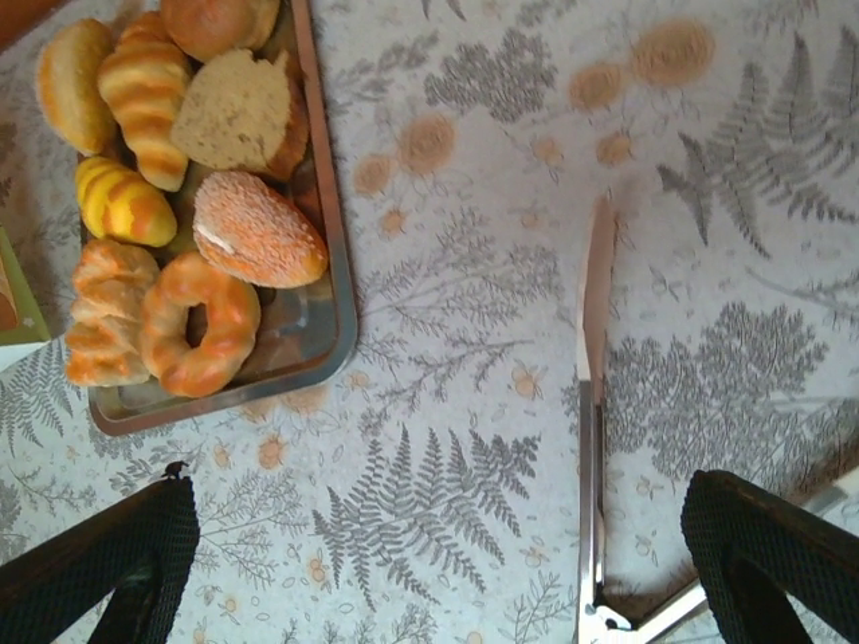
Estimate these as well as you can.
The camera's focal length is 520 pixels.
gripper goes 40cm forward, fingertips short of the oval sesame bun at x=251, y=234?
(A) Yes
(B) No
(B)
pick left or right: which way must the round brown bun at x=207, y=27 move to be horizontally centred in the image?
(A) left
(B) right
(B)
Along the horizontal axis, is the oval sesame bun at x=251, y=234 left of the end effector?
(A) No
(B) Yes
(B)
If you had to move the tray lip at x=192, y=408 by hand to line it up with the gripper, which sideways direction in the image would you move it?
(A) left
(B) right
(B)
